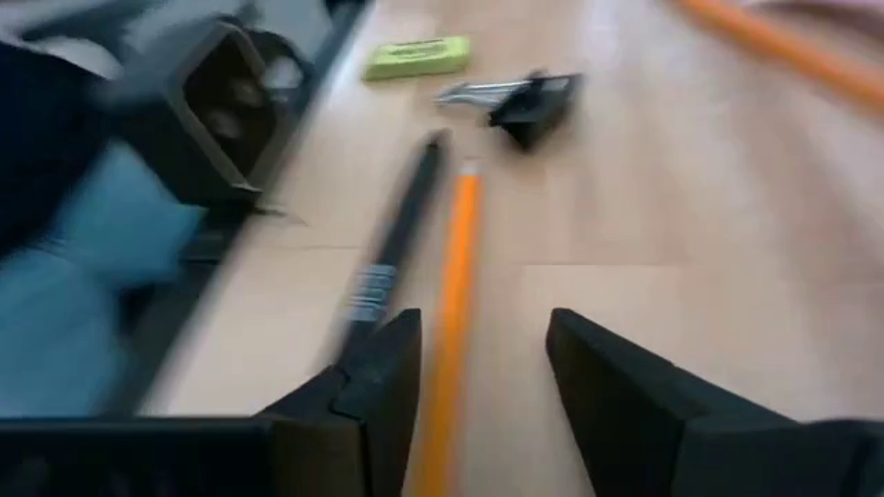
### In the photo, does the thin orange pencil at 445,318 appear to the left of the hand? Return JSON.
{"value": true}

